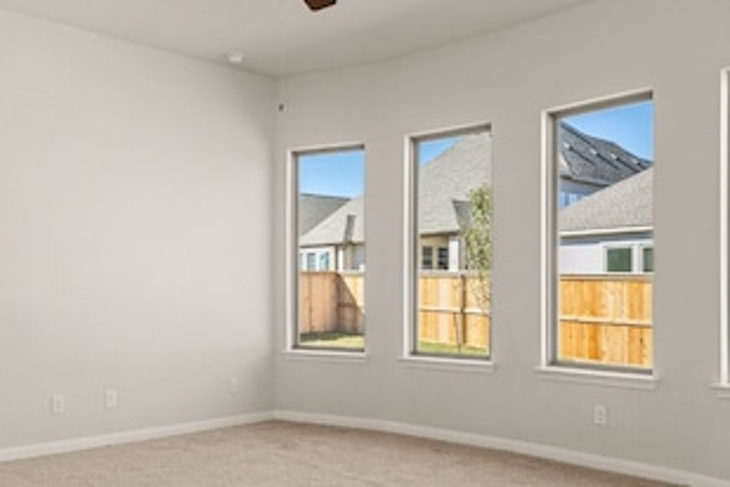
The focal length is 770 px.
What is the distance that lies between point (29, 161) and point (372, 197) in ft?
8.58

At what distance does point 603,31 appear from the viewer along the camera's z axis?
509 cm

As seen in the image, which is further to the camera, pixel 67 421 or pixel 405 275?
pixel 405 275

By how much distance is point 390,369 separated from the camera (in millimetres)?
6027

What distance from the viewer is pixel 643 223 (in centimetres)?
497

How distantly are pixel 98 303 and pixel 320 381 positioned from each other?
6.48 feet

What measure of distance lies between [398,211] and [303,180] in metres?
1.01

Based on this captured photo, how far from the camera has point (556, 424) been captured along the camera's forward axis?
203 inches

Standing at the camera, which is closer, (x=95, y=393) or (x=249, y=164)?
(x=95, y=393)

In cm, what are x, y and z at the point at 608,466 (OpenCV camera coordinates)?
(149, 140, 488)

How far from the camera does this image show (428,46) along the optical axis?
19.5ft

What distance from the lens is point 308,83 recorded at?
258 inches

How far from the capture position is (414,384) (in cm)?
590

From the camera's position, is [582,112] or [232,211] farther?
[232,211]

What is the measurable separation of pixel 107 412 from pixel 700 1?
4.56 meters

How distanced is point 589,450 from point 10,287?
3891 millimetres

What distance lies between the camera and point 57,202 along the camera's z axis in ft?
16.8

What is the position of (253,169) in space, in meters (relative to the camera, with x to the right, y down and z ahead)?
(-0.96, -0.62, 6.48)

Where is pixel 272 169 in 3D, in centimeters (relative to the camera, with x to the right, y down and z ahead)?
(-81, -63, 662)

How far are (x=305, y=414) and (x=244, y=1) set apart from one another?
3305mm

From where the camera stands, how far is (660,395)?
471 centimetres
